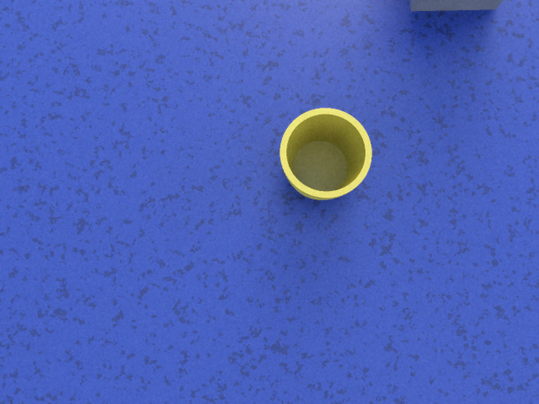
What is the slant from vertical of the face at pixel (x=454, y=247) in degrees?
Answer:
About 90 degrees
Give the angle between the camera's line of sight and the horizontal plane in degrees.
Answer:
About 82 degrees
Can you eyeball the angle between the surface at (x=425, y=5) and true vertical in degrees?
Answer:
About 0 degrees
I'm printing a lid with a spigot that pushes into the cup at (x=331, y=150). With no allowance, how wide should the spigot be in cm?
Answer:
About 4.3 centimeters
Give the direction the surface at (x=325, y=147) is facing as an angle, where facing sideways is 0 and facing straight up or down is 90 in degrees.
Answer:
About 90 degrees
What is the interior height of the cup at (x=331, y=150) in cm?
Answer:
About 4.1 centimeters
